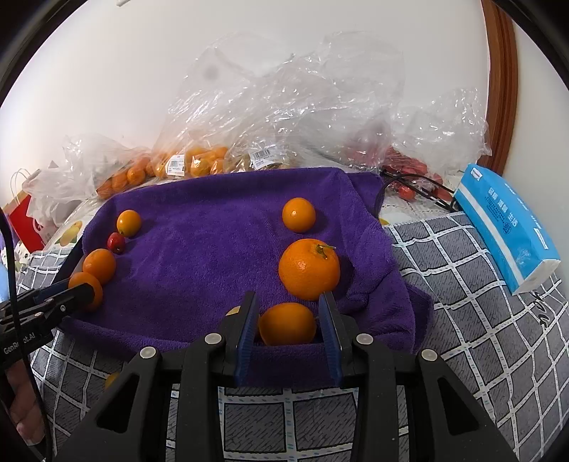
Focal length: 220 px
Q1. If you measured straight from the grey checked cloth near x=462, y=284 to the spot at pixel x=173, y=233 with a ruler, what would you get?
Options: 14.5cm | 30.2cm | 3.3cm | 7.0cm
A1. 30.2cm

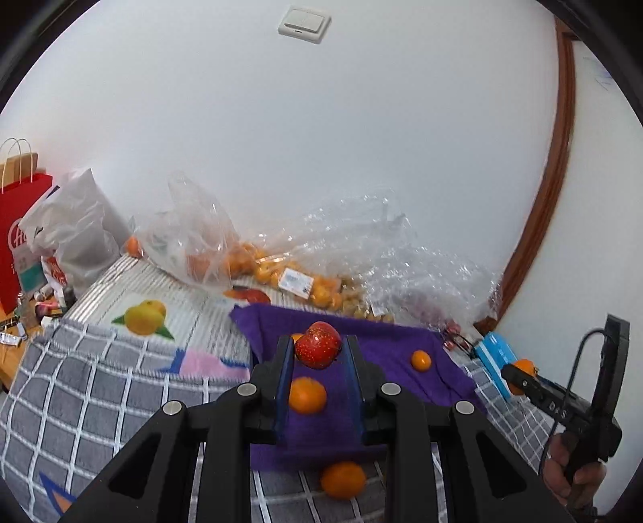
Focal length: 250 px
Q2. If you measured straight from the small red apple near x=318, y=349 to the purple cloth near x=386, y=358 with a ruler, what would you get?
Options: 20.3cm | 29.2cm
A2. 29.2cm

